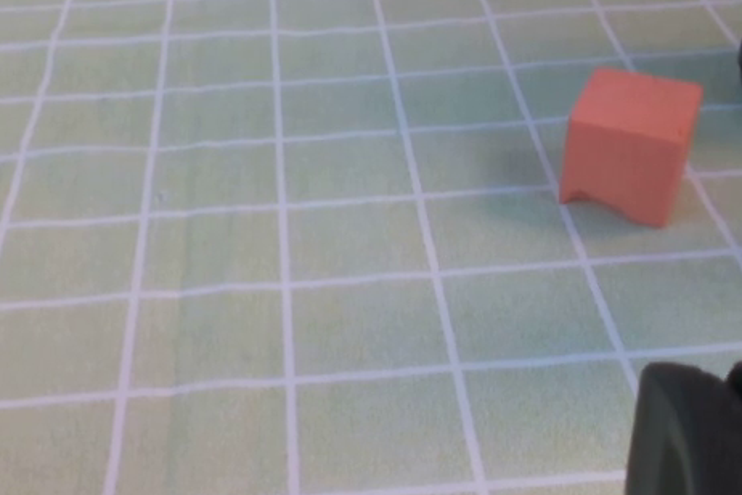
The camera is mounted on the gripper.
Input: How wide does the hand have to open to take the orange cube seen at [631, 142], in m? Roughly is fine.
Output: Something like 0.04 m.
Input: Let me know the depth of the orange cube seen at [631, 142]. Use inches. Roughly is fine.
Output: Roughly 12 in from the viewpoint.
